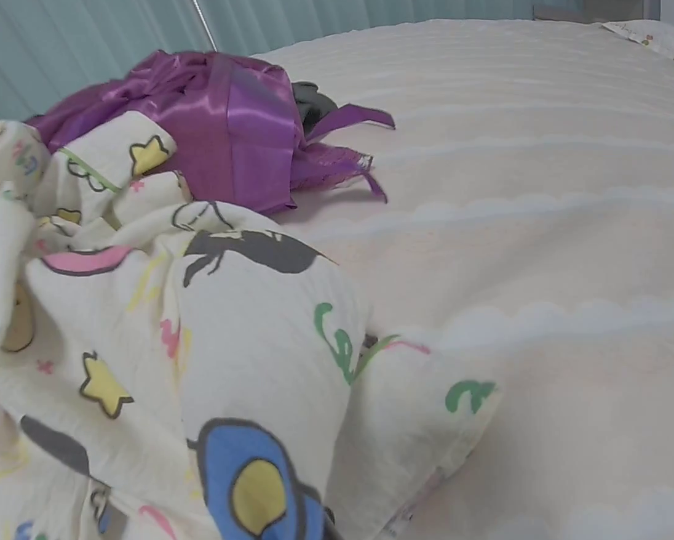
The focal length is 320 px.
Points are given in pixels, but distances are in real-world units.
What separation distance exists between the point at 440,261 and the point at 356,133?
0.541ft

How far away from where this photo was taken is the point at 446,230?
0.162 meters

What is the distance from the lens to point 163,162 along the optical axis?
0.149 m

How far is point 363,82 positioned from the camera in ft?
1.260

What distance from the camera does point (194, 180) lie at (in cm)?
15.6

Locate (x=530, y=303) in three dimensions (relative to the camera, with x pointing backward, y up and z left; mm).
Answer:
(-124, -10, -80)

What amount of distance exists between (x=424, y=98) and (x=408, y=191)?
17.6cm

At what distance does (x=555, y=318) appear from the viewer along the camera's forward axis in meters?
0.117

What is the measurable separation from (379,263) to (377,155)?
113 mm

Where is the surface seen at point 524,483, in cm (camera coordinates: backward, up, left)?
(-7.8, -6.0, -6.1)

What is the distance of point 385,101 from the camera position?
31.7 centimetres

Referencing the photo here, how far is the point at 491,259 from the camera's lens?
0.144 m

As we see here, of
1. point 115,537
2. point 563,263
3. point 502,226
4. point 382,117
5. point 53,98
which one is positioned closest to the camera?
point 115,537

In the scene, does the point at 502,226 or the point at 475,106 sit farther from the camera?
the point at 475,106

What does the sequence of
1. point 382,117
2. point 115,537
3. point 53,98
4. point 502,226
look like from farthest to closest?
point 53,98
point 382,117
point 502,226
point 115,537

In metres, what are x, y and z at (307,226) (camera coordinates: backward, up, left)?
(-0.182, 0.024, 0.016)

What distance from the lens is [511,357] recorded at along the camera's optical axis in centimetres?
10.9

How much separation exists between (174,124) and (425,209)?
14.3 centimetres

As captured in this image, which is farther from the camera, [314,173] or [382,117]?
[382,117]

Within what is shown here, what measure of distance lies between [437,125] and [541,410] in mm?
229

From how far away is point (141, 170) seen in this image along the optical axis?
0.141m

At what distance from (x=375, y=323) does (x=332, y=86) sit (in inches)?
14.55

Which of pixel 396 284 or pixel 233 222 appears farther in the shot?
pixel 396 284
